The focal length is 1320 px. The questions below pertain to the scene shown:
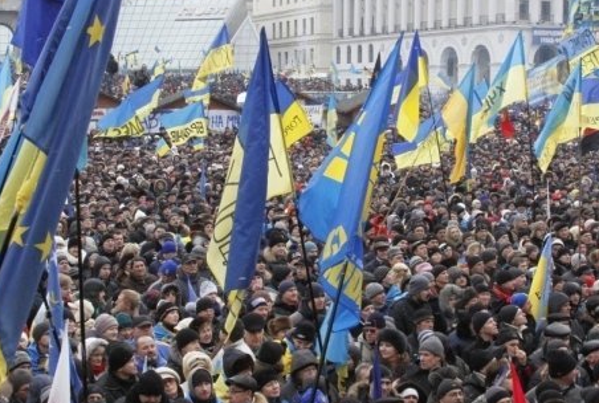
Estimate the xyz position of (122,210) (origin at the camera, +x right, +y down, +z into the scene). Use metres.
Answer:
(-2.03, 0.10, 15.32)

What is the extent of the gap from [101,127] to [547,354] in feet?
51.8

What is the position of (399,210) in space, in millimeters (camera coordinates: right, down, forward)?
(1252, 108, 16509)

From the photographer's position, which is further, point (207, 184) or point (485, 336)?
point (207, 184)

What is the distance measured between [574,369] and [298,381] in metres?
1.50

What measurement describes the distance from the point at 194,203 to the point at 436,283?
669 centimetres

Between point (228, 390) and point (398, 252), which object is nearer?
point (228, 390)

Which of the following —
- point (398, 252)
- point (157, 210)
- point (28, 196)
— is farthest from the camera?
point (157, 210)

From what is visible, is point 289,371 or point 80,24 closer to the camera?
point 80,24

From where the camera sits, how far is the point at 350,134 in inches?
330

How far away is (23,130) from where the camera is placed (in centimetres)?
419

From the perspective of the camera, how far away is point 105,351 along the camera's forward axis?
24.1ft

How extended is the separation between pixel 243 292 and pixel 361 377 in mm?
895

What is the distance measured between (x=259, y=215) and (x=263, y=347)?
0.94m

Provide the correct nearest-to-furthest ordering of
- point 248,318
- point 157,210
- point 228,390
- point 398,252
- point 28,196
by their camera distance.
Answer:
1. point 28,196
2. point 228,390
3. point 248,318
4. point 398,252
5. point 157,210

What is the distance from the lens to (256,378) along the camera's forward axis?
662 cm

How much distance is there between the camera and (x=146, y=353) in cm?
743

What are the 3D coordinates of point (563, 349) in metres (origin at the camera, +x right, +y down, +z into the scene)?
(1.45, 0.81, 7.21)

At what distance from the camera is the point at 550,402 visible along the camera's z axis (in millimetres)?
6161

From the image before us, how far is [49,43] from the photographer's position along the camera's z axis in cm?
449

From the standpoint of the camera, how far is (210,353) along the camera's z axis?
826 cm

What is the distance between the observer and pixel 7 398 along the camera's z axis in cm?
661

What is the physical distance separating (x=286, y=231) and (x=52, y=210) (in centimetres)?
997
